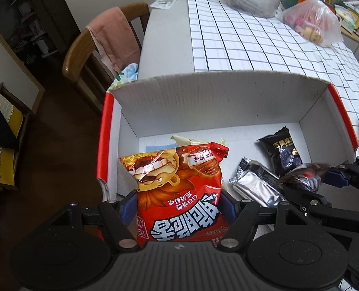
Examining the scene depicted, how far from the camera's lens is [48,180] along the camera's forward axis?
100.3cm

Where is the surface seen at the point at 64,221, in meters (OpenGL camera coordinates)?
(-0.064, -0.042, -0.074)

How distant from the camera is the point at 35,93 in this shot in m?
1.30

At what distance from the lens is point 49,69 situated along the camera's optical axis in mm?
1650

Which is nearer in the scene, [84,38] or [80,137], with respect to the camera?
[84,38]

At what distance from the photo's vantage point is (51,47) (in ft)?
5.82

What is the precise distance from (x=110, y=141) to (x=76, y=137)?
1.22m

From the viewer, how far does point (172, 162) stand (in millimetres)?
135

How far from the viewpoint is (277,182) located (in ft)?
0.59

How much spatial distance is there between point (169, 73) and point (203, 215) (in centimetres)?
26.8

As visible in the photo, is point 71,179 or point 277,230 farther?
point 71,179

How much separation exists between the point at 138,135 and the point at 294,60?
39.4 centimetres

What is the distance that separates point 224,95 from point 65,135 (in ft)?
4.46

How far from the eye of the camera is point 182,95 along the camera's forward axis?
185mm

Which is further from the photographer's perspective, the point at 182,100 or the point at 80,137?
the point at 80,137

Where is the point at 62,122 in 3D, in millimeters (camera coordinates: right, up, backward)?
(-981, 197, -1212)

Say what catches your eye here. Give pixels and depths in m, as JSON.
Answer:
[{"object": "pink towel", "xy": [116, 43], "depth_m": 0.508}, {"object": "white cardboard box", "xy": [204, 108], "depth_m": 0.208}, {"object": "red lion-print snack bag", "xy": [178, 177], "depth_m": 0.131}]

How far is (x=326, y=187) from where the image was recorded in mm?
177
